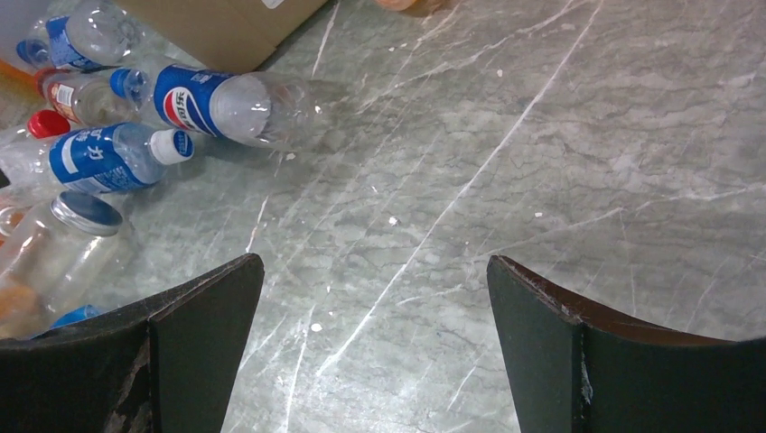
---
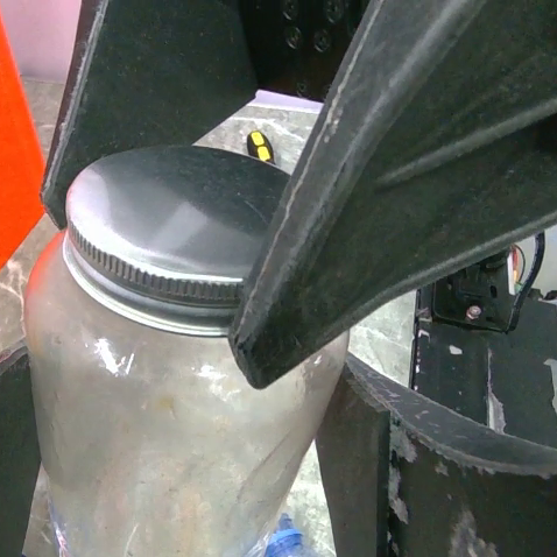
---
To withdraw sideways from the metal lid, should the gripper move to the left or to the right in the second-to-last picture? right
